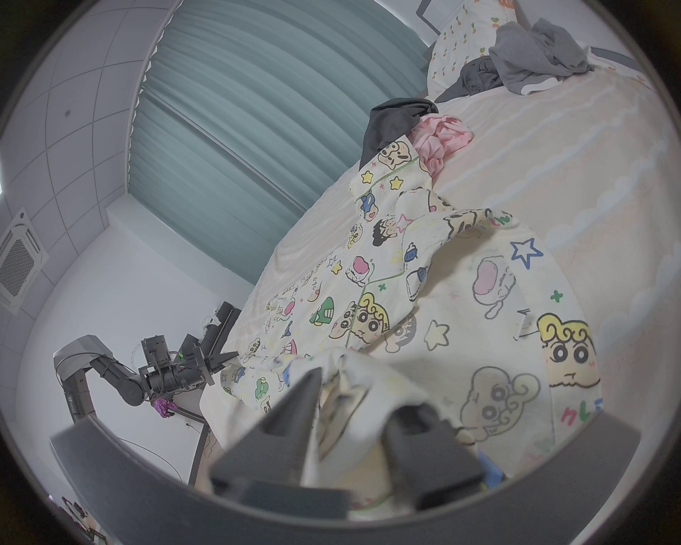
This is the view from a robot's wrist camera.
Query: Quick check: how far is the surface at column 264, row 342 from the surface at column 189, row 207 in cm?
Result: 227.5 cm
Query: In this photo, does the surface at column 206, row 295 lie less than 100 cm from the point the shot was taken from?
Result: no
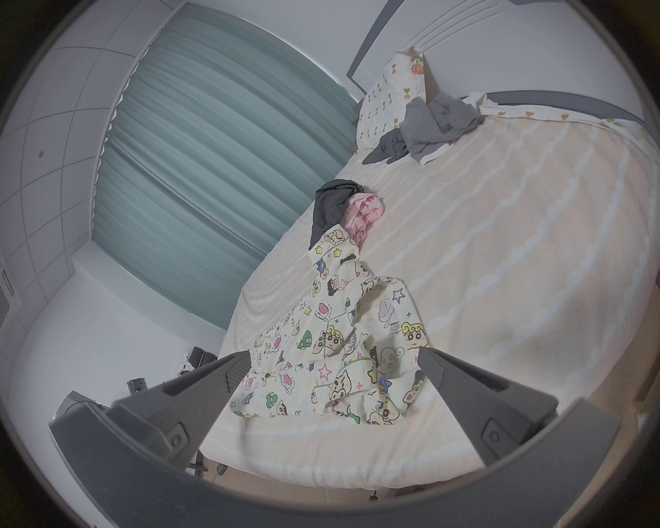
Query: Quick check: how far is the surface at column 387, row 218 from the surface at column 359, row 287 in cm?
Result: 21.6 cm
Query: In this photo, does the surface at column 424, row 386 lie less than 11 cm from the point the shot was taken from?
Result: no
